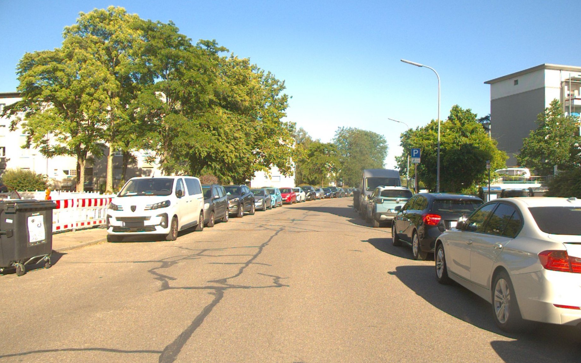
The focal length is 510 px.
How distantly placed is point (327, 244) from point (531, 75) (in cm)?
6366

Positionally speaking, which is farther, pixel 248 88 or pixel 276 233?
pixel 248 88

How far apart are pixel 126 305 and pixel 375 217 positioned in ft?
47.4

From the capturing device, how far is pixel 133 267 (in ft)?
32.7

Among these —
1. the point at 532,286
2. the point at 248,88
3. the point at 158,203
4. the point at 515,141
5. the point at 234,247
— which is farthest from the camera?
the point at 515,141

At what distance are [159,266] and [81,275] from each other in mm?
1401

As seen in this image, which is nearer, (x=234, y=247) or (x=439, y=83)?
(x=234, y=247)

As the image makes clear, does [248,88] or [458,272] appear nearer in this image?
[458,272]

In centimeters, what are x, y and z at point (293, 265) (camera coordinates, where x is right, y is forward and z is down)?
(6, 987, 155)

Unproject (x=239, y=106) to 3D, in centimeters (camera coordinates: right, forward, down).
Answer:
(-566, 5697, -795)

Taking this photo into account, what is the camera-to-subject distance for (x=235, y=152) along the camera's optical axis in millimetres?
54190

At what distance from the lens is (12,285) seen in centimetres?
839

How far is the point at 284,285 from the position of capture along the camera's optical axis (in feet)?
25.6

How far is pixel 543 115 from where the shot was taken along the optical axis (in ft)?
200

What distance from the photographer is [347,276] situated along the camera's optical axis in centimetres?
875

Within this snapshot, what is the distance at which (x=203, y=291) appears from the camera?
291 inches

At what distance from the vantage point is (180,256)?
11398 mm

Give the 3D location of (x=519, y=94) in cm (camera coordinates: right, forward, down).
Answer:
(3118, 6930, -1126)

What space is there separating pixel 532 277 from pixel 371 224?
15.7 meters

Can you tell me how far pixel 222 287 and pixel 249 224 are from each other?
13.1 metres

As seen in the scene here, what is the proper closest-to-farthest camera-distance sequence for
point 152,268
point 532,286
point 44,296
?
point 532,286, point 44,296, point 152,268

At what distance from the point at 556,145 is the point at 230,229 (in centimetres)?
5115

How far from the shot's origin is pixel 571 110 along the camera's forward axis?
6632 cm
